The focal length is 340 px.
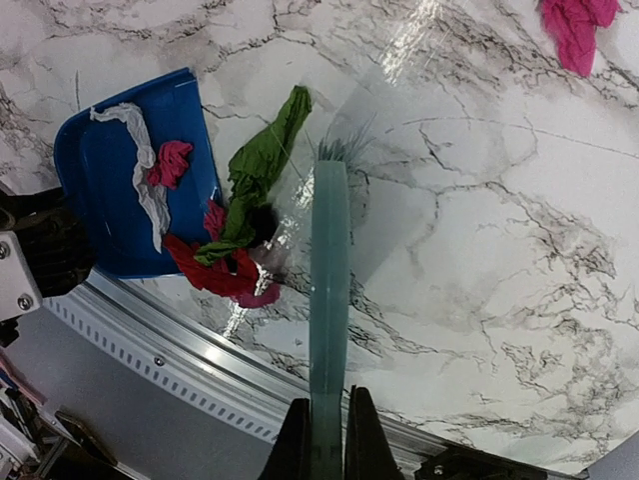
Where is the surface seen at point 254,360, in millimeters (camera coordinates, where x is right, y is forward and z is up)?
(-46, 265, -100)

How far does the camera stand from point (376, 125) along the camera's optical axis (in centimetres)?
17.1

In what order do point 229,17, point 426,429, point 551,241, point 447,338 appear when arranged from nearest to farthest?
1. point 229,17
2. point 551,241
3. point 447,338
4. point 426,429

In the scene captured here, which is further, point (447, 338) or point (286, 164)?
point (447, 338)

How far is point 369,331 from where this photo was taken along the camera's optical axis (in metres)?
0.23

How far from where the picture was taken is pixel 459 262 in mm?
197

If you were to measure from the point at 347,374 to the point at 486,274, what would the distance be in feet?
0.42

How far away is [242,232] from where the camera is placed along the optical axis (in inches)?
7.83

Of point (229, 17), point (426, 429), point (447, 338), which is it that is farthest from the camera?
point (426, 429)

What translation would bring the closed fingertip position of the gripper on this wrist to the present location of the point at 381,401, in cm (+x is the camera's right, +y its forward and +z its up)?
(5.8, 16.8, -8.5)

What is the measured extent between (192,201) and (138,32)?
112 mm

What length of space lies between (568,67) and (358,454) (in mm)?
202

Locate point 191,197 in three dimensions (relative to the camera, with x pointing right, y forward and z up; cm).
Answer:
(-7.4, 20.2, 2.4)

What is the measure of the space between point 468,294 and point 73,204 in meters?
0.27

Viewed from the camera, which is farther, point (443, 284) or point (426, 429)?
point (426, 429)

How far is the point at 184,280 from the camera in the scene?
0.24m

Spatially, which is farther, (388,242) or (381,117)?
(388,242)

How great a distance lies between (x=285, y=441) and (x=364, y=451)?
0.02 metres

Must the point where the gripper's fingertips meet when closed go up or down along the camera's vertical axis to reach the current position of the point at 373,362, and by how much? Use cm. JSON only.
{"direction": "down", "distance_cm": 4.1}

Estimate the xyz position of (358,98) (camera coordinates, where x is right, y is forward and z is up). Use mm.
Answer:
(24, 166, 71)

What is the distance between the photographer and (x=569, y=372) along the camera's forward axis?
0.22 metres

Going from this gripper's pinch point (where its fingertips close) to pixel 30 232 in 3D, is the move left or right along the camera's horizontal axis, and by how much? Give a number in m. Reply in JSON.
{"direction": "left", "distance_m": 0.116}

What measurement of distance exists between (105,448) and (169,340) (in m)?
0.41

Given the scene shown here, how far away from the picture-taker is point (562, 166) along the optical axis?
0.16 m

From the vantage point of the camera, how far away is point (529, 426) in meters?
0.26

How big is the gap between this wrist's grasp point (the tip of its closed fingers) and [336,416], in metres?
0.02

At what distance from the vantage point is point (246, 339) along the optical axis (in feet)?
0.83
